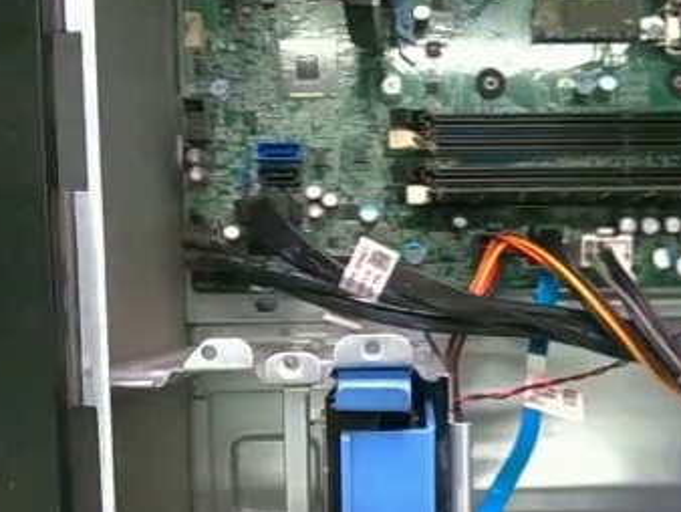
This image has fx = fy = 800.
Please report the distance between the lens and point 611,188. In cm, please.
30.1
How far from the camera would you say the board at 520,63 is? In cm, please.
31.9
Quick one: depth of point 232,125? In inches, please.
12.8
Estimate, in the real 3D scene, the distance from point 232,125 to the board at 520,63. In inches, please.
4.5
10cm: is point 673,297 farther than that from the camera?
Yes
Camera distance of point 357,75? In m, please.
0.323
